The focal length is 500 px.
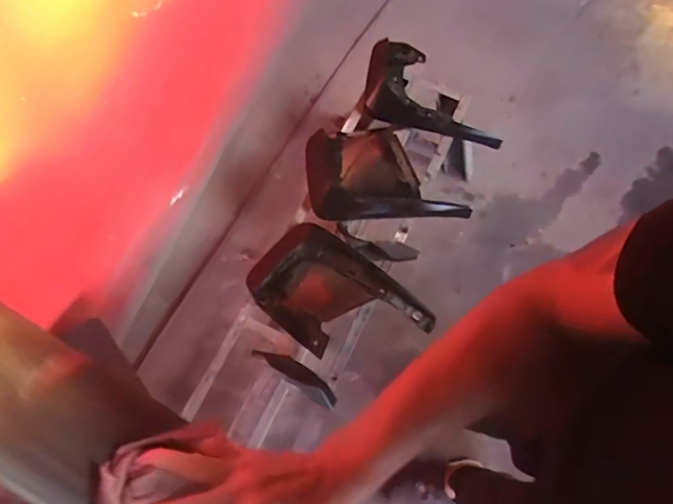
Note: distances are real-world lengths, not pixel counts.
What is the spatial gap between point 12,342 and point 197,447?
188 mm

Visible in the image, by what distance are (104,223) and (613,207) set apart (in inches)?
58.21

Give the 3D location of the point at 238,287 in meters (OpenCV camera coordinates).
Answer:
(-0.287, 0.103, 1.452)

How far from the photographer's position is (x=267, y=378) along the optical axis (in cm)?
105.1

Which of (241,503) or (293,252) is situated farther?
(293,252)

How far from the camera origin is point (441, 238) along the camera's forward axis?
4.630ft

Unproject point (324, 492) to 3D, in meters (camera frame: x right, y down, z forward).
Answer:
(-0.010, 0.185, 0.382)

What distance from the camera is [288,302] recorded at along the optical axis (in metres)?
1.051

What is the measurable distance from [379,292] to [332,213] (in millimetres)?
212

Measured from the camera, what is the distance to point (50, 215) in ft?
3.947

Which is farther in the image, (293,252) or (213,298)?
(213,298)

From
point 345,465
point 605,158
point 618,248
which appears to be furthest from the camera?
point 605,158

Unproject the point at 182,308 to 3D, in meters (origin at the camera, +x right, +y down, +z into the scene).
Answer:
(-0.438, 0.160, 1.412)

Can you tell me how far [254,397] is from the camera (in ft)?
3.436

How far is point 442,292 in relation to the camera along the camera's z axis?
4.622 feet

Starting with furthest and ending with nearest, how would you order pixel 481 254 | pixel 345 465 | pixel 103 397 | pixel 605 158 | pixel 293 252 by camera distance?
1. pixel 605 158
2. pixel 481 254
3. pixel 293 252
4. pixel 103 397
5. pixel 345 465

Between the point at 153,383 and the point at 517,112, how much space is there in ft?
4.326

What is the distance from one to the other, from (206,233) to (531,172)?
990mm

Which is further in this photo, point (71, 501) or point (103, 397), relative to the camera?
point (103, 397)

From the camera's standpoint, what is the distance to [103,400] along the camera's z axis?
0.447m

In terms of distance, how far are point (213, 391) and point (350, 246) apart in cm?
55.8

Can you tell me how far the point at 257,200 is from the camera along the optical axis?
1485mm

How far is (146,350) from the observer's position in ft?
4.488
